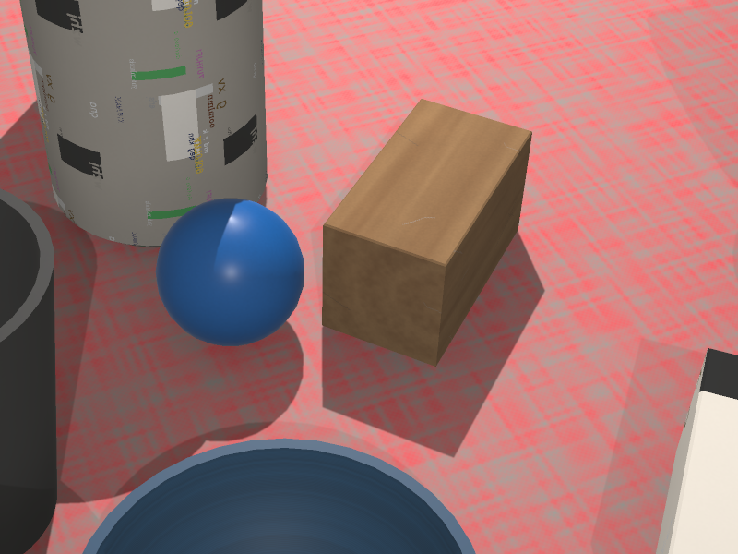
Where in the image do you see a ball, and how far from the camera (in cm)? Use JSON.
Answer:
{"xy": [230, 271], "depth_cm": 35.2}

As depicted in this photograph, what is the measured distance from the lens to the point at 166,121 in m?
0.372

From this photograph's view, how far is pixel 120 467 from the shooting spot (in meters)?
0.347

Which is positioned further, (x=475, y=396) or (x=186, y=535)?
(x=475, y=396)

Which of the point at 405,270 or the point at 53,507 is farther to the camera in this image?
the point at 405,270

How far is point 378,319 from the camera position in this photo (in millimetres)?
375

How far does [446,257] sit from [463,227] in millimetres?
14

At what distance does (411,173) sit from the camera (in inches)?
14.90

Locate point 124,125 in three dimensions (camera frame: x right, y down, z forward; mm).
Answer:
(-71, -44, 372)

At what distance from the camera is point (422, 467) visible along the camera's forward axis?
35.0 cm

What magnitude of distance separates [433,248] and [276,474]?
0.078m

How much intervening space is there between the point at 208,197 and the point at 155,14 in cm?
6.8

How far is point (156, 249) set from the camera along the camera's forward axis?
41.1cm

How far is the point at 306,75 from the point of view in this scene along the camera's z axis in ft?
1.591

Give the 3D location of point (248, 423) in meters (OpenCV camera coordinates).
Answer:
(-0.034, 0.041, 0.360)

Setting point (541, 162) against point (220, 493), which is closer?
point (220, 493)

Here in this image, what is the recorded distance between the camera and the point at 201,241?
1.162 feet

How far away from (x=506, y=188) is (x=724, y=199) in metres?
0.094
